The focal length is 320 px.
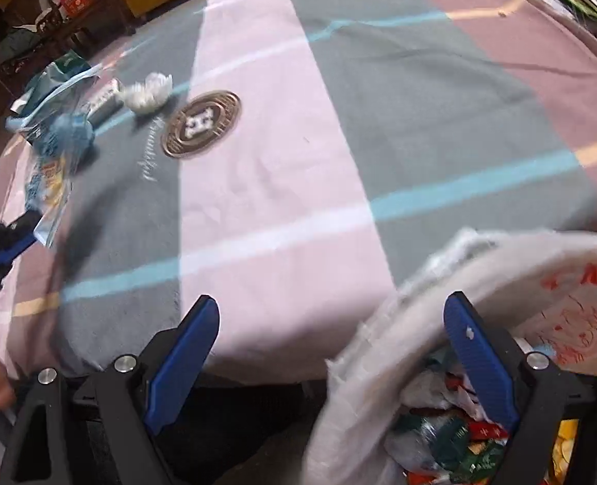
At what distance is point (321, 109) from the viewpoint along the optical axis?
223 mm

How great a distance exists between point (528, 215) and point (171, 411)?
0.196 meters

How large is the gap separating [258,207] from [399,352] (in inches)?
4.87

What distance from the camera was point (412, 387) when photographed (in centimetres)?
22.1

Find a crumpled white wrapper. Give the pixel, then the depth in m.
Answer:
(145, 94), 0.267 m

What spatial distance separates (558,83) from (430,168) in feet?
0.514

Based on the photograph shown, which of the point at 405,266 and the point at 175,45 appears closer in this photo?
the point at 405,266

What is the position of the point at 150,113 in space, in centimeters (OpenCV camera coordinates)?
(-16.0, -13.1, 28.9)

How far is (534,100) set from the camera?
6.82 inches

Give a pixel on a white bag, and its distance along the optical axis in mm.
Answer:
(596, 290), 137 mm

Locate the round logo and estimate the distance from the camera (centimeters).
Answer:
(202, 122), 25.7 centimeters

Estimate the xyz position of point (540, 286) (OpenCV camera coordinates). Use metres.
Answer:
(0.146, 0.031, 0.153)

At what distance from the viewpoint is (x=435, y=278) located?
14.4 centimetres

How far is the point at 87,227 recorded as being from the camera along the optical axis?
253 mm

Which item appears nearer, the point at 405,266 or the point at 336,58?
the point at 405,266

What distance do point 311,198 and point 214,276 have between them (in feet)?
0.257

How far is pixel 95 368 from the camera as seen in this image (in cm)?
19.7

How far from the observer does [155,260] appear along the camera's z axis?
0.213m

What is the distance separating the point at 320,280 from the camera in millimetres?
174

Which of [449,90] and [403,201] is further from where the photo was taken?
[449,90]
